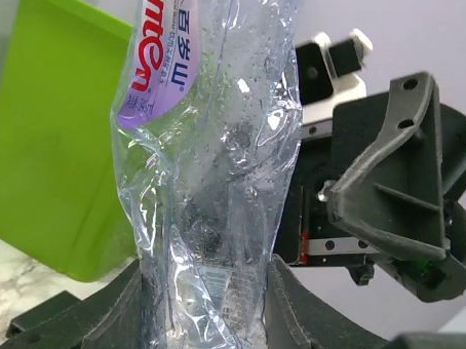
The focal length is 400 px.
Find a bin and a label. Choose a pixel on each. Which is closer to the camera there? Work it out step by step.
Bin: at (47, 201), depth ≈ 59.7 cm
Label: at (166, 50), depth ≈ 12.7 cm
Depths: 12.7 < 59.7
Closer to the camera: label
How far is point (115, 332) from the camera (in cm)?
8.5
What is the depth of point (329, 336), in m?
0.07
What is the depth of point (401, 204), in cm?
18.3
